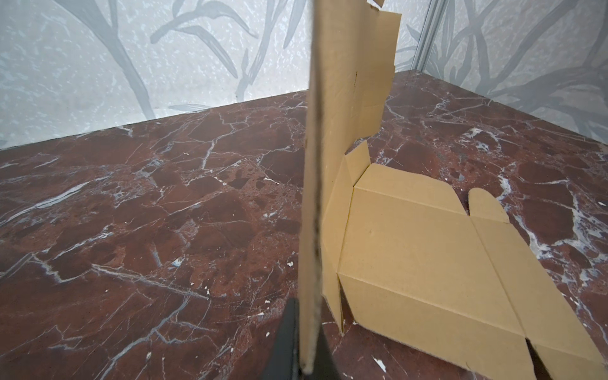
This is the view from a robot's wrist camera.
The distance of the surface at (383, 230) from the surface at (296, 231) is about 10.2 cm.
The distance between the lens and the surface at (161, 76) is 45.4 cm.
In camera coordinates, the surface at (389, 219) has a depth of 26.0 cm.
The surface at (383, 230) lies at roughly 24.6 cm from the camera.
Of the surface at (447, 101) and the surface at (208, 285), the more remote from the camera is the surface at (447, 101).
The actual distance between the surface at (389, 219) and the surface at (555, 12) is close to 60.6 cm.
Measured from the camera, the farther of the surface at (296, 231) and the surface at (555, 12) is the surface at (555, 12).
